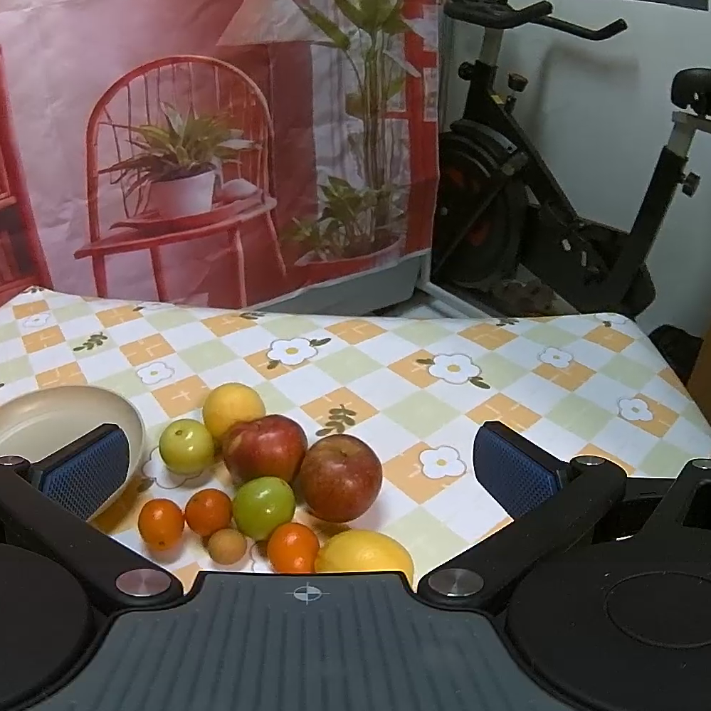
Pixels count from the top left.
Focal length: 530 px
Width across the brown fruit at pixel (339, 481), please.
0.059 m

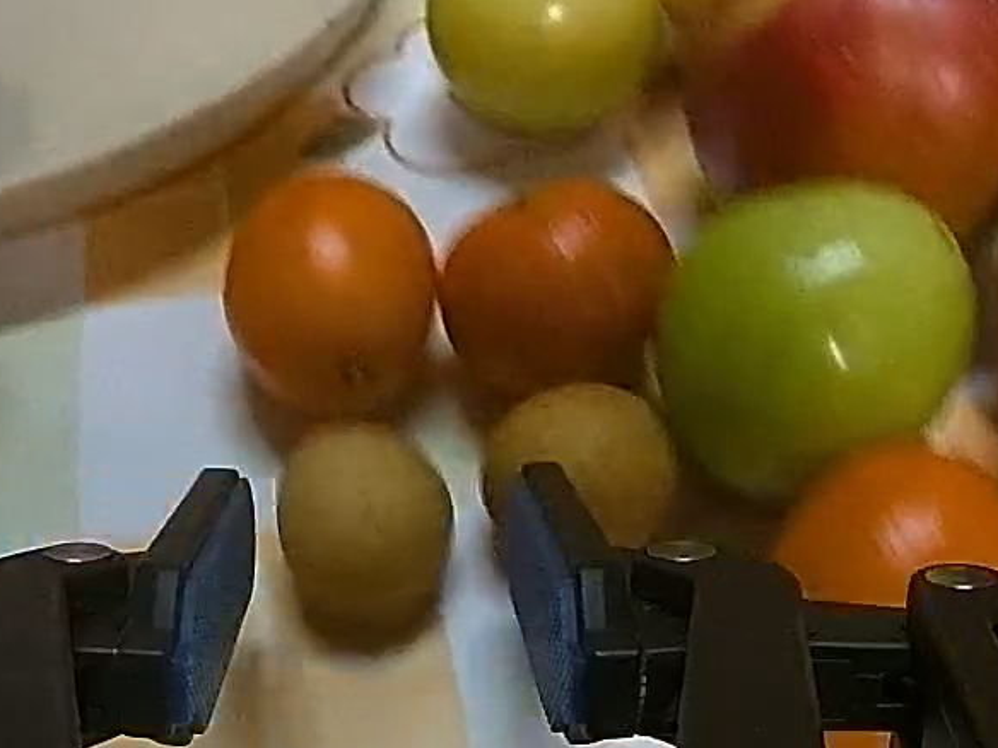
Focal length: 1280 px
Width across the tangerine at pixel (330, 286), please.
0.033 m

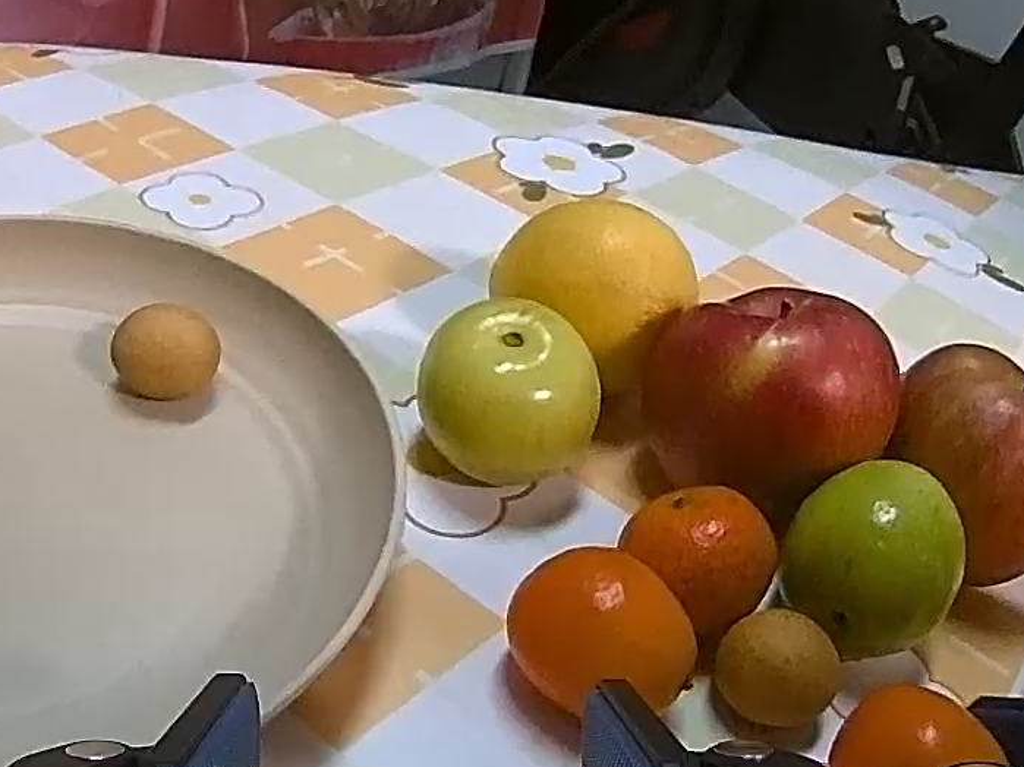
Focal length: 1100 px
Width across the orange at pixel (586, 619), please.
0.040 m

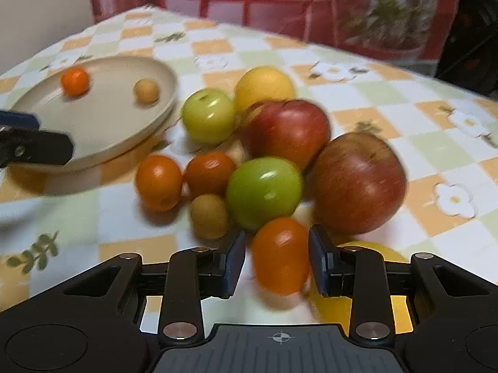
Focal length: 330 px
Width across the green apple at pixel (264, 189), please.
0.048 m

